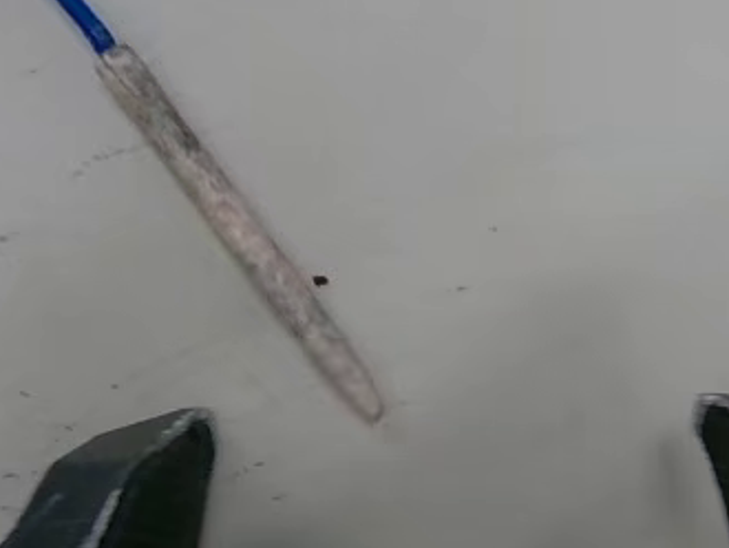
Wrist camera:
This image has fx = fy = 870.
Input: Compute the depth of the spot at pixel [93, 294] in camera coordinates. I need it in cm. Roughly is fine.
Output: 10 cm.
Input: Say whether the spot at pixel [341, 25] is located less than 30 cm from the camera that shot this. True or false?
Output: True.
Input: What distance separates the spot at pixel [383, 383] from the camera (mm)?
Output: 109 mm.
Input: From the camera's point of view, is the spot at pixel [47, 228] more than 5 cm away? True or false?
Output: True.
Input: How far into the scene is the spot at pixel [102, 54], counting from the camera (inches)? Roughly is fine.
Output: 4 in.
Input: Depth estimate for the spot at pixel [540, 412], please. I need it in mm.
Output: 112 mm.
